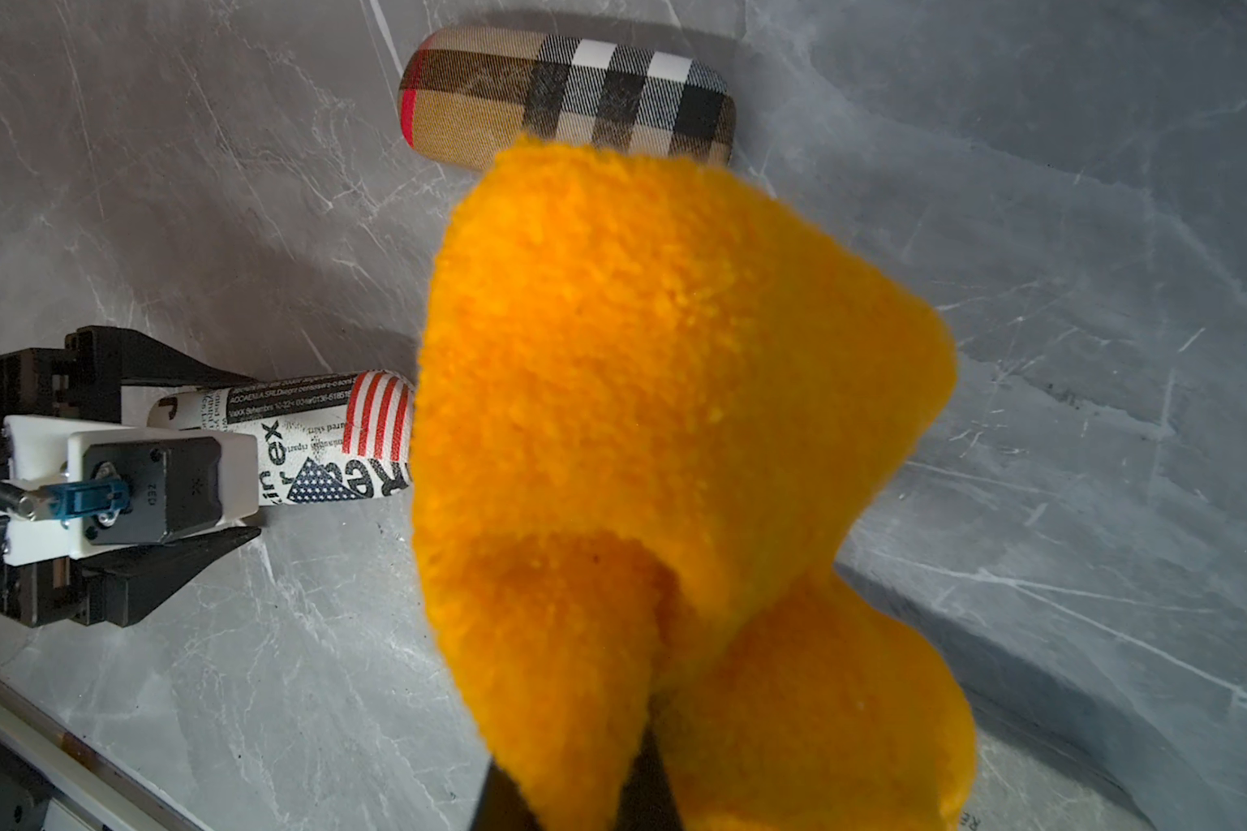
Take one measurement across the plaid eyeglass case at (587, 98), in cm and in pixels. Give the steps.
True size ~ 15.4 cm
Endpoints: (401, 98), (731, 98)
Size in the image = 731 - 401 = 330 px
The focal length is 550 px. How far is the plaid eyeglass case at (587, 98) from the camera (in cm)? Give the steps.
Distance = focal length * true size / size in the image = 550 * 15.4 / 330 = 25.7 cm
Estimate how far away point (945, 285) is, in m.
0.233
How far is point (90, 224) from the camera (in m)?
0.355
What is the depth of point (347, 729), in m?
0.302
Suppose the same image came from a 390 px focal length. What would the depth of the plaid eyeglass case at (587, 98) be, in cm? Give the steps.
Distance = focal length * true size / size in the image = 390 * 15.4 / 330 = 18.2 cm
